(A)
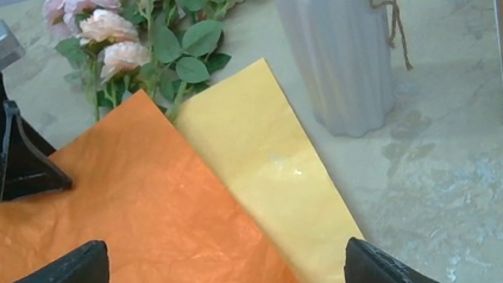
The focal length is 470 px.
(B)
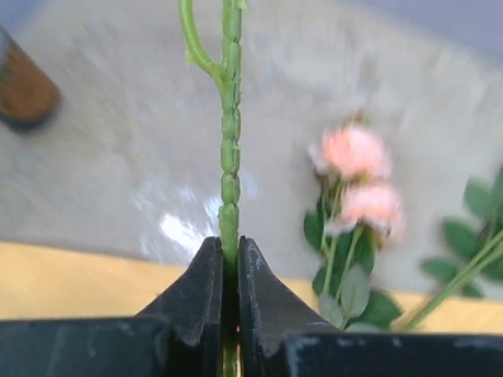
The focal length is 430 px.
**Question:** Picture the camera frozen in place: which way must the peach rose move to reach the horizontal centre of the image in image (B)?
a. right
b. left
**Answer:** b

